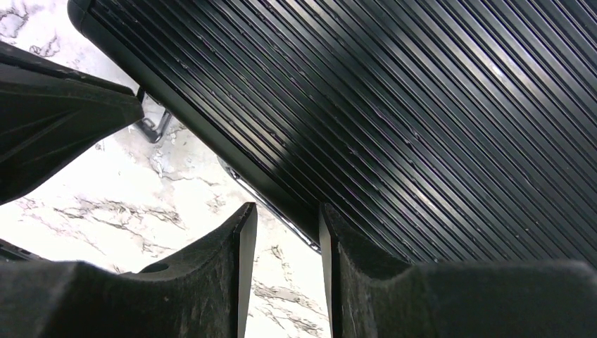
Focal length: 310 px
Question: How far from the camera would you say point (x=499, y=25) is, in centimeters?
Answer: It's about 11.3 centimeters away.

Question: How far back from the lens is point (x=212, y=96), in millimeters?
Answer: Around 143 millimeters.

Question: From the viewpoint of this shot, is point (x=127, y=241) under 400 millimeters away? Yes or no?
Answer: yes

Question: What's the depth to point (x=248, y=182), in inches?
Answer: I'd say 6.2 inches.

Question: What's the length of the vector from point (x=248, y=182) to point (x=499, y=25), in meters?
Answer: Approximately 0.126 meters.

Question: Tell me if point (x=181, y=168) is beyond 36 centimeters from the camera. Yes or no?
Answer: no

